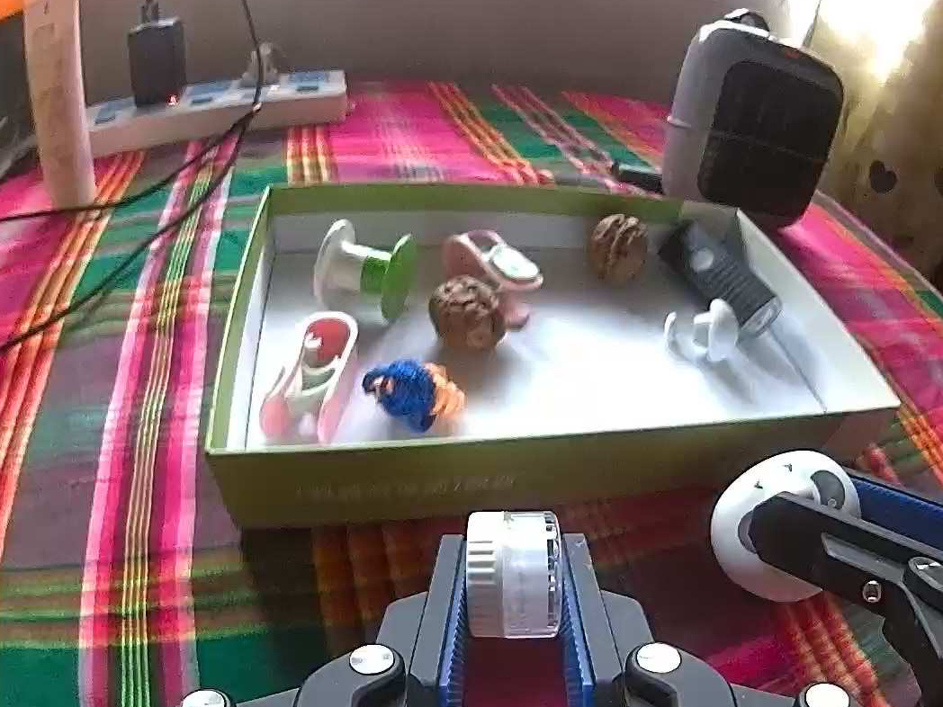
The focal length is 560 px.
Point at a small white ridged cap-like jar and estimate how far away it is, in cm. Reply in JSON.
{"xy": [514, 576], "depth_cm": 10.3}
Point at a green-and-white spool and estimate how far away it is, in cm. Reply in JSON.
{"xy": [368, 268], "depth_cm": 19.6}
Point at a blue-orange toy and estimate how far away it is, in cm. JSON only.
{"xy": [414, 389], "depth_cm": 17.0}
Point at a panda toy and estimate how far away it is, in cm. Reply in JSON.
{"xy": [742, 516], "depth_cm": 13.7}
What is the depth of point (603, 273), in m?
0.251
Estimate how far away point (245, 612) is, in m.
0.130
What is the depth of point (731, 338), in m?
0.225
